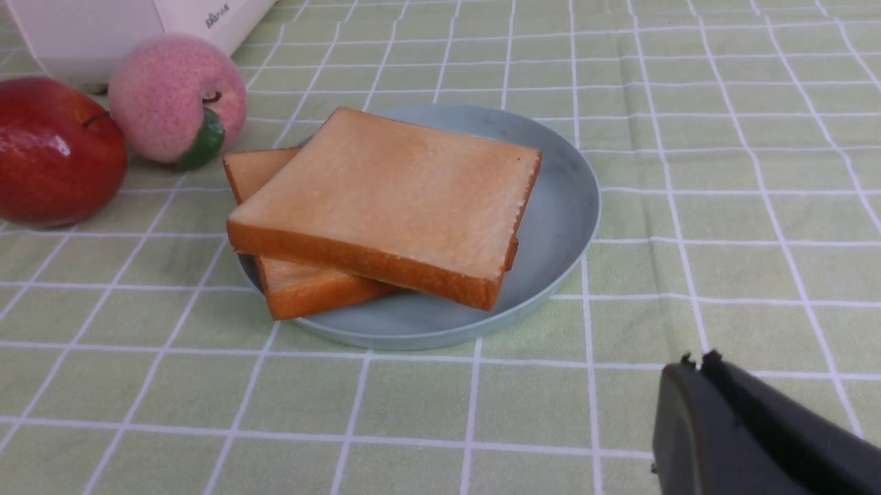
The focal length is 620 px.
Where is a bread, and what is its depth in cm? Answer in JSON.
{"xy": [393, 203], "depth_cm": 28.5}
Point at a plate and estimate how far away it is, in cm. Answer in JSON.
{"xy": [405, 322], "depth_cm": 28.6}
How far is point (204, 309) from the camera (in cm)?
30.8
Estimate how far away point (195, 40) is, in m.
0.37
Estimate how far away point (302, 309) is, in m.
0.27
